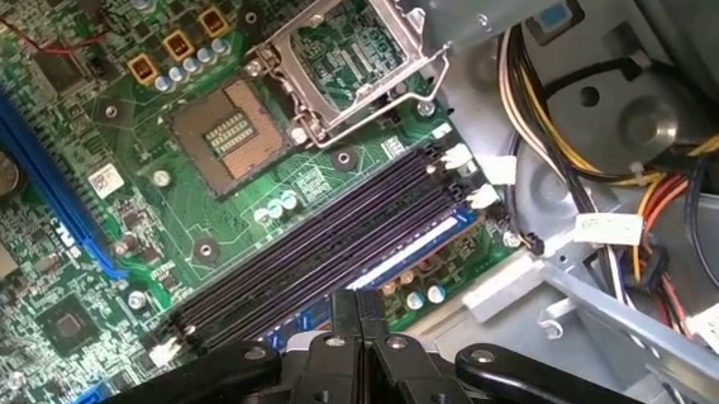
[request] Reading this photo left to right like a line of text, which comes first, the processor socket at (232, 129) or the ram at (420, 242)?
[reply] the processor socket
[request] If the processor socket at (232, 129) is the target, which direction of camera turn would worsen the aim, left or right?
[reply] right
